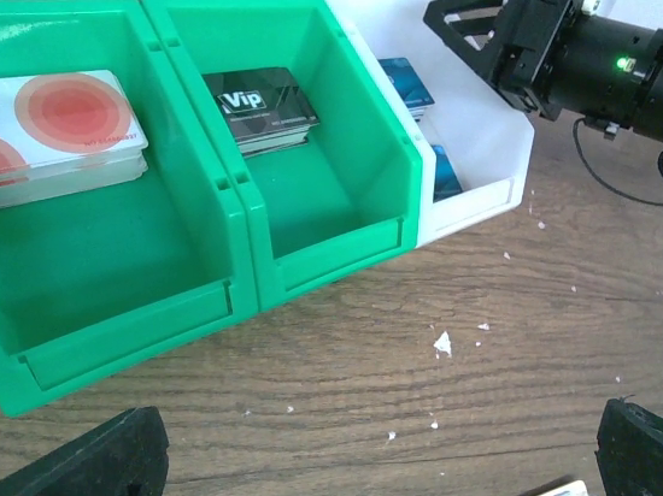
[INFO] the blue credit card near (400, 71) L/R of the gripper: right
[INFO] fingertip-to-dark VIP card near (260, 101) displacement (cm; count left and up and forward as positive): 8, 3, 28
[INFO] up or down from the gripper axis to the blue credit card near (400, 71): up
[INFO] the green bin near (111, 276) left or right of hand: left
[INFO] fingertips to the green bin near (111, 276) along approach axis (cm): 17
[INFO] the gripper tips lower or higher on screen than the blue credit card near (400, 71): lower
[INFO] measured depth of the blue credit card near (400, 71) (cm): 42
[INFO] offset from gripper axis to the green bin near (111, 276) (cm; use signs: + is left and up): 15, -5
